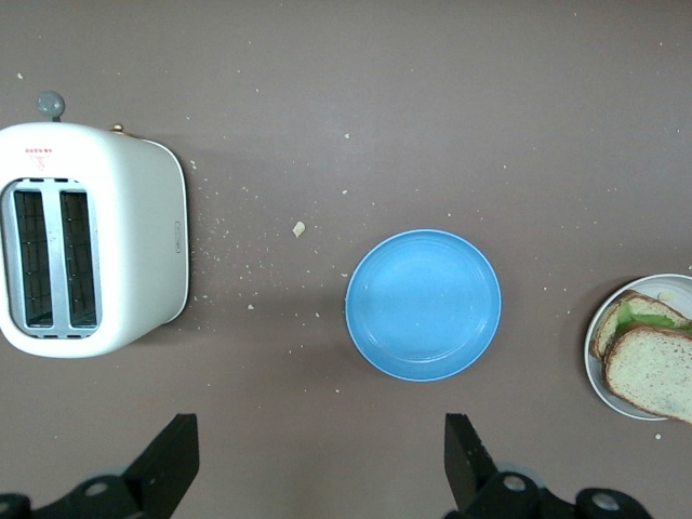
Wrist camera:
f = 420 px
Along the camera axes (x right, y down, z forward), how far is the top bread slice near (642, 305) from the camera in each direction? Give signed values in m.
(0.382, 0.054, 0.541)
